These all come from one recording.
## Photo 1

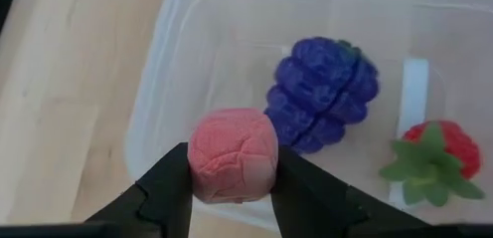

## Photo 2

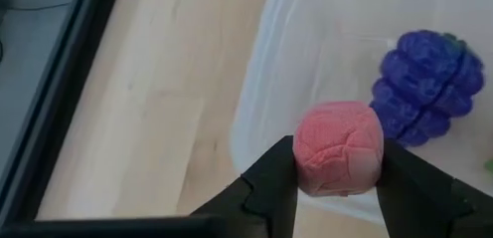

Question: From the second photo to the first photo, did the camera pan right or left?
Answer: Right

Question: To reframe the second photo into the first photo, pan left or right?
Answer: Right

